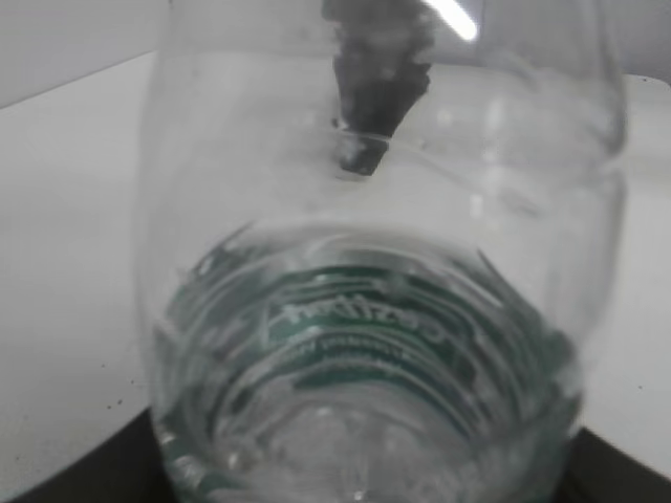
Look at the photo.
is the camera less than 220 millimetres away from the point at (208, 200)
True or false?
false
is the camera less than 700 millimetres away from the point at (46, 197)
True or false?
true
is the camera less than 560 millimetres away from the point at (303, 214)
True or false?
true
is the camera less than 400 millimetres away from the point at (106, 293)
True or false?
true
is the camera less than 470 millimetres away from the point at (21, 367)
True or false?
true
